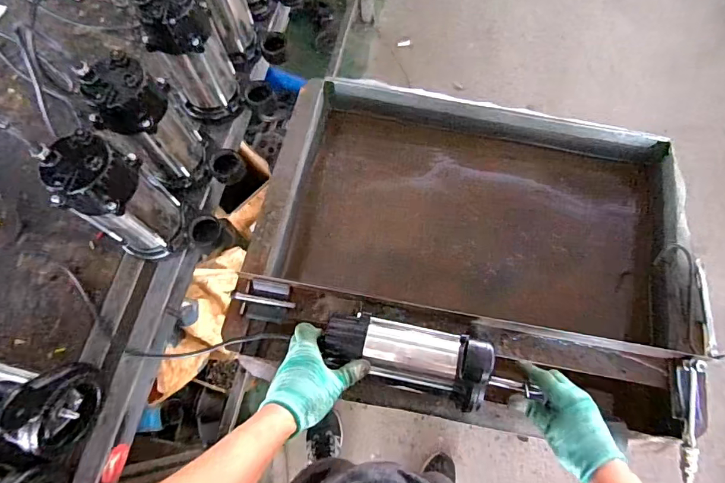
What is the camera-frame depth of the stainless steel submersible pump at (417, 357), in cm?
59.3
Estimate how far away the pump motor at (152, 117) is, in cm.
69.6
